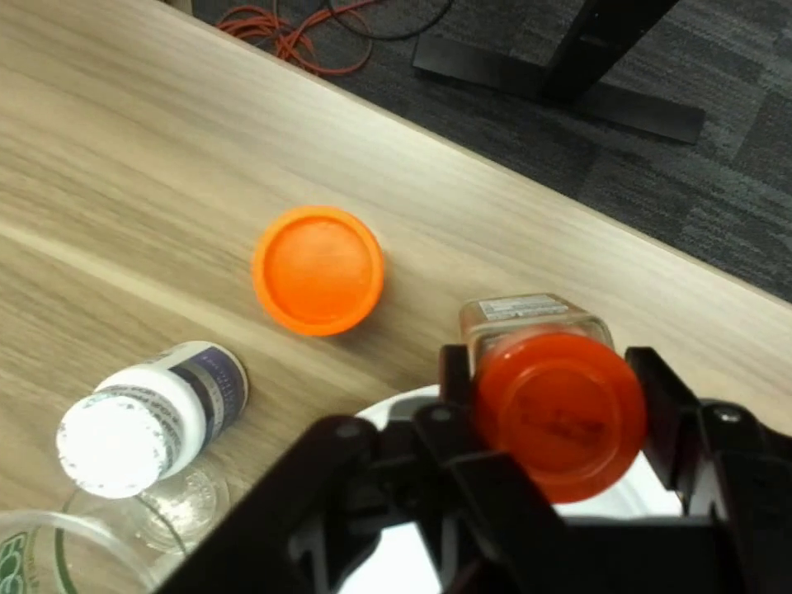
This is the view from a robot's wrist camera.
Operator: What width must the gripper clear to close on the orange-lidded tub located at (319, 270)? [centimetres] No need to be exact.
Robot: 5 centimetres
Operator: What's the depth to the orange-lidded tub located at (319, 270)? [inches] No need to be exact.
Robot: 9 inches
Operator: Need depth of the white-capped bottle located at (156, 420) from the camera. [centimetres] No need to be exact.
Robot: 22 centimetres
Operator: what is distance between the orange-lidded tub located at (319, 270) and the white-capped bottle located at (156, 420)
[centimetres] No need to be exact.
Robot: 8 centimetres
